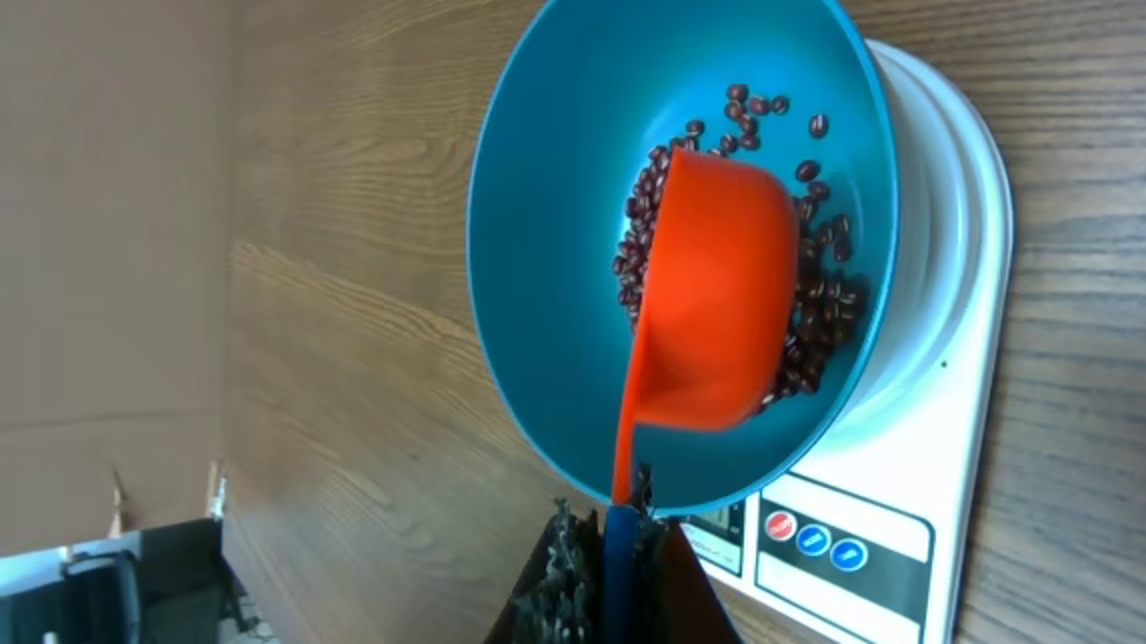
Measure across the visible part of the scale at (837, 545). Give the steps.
Physical span ≈ 18.9 cm
Opposite edges: (802, 623), (991, 134)
Apparent span = √((991 - 802)² + (623 - 134)²) = 524 px
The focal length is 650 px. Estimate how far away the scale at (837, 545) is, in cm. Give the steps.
Distance from the camera = focal length · physical span / apparent span = 650 · 18.9 / 524 = 23.4 cm
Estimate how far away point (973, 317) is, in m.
0.20
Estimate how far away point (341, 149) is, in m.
0.58
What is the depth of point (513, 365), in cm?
24.4
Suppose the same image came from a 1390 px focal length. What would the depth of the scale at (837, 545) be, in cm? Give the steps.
Distance from the camera = focal length · physical span / apparent span = 1390 · 18.9 / 524 = 50.1 cm
